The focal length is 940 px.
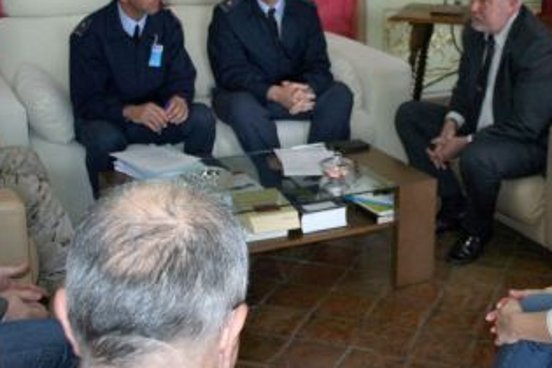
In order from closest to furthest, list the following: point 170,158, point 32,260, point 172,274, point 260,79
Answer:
point 172,274
point 32,260
point 170,158
point 260,79

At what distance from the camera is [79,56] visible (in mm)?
3663

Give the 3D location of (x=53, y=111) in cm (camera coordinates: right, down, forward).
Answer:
(-83, -28, 363)

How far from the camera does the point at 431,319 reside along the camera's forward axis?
302cm

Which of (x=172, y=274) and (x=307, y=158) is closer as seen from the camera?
(x=172, y=274)

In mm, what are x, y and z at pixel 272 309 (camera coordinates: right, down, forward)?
(-8, 406, 3132)

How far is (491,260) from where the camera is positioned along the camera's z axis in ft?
11.3

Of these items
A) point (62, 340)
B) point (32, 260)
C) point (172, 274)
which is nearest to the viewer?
point (172, 274)

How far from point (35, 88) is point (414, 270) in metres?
1.59

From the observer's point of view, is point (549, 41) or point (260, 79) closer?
point (549, 41)

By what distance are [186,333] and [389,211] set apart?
208 centimetres

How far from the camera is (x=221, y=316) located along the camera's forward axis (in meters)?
1.07

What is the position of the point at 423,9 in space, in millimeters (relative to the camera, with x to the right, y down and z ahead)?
(773, -917, 4875)

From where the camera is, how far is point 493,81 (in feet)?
11.4

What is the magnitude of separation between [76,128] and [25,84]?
0.26 m

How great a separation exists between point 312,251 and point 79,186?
36.5 inches

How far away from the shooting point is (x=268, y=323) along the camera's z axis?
3.04 m

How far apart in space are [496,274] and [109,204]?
245cm

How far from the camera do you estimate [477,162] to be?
10.9 feet

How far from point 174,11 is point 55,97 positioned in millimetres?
793

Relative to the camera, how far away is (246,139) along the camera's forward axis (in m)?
3.77

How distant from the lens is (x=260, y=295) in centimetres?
323

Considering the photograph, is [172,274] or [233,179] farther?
[233,179]
